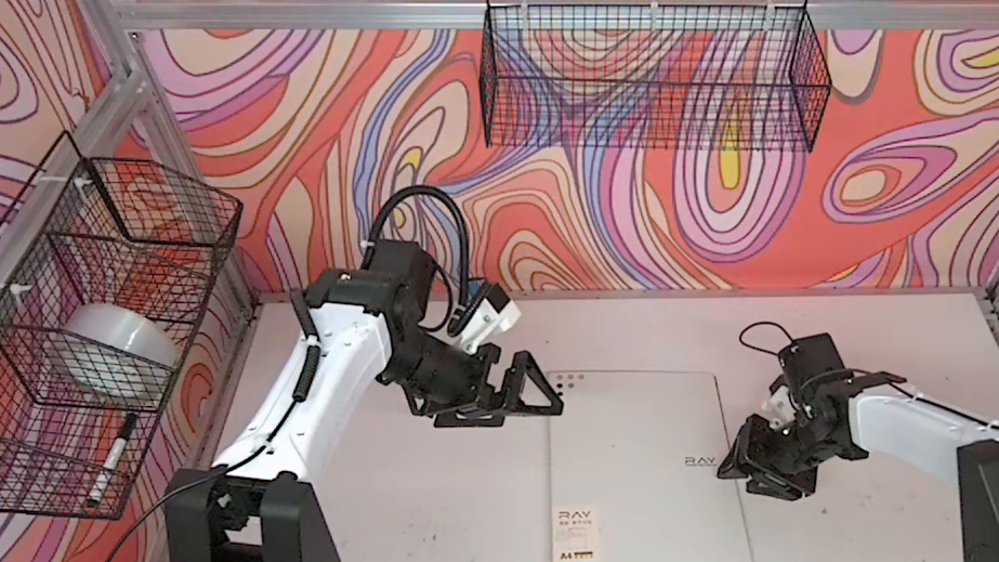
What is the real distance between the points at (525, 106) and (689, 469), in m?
0.522
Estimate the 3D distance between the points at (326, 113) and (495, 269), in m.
0.336
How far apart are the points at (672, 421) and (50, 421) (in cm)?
70.7
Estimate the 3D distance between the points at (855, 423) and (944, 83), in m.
0.551
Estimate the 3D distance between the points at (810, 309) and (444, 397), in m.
0.686
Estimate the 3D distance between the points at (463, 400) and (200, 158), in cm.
59.8
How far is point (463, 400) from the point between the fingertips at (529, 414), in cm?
10.5
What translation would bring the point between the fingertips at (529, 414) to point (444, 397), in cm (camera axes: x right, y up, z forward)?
-7.7, 2.0, -8.2
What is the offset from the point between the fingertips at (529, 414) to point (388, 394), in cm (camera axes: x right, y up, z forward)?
-11.7, 2.5, -14.1
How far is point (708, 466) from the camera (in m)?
1.033
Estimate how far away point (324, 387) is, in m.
0.574
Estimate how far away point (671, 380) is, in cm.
112.5
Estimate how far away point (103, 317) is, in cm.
74.9
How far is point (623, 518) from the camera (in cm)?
97.0
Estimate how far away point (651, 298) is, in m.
1.270
